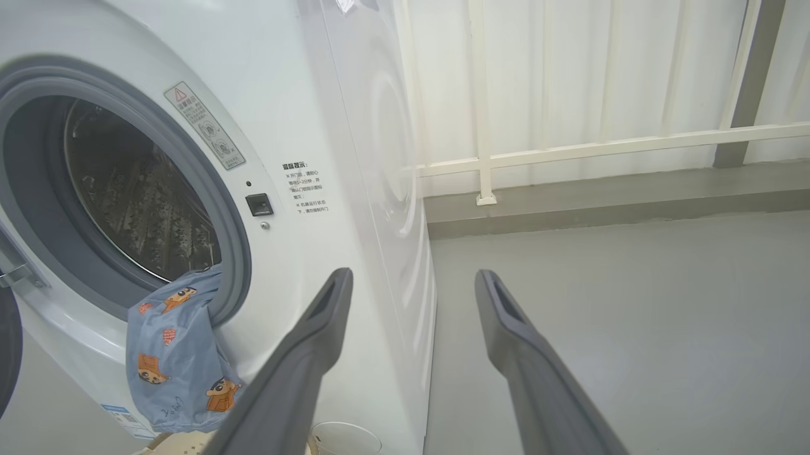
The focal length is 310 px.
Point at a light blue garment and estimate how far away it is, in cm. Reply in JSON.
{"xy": [181, 375], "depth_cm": 36.3}
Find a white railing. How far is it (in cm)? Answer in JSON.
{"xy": [569, 152], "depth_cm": 91.0}
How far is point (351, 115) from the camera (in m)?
0.28
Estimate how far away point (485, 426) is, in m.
0.51
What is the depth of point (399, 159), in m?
0.45
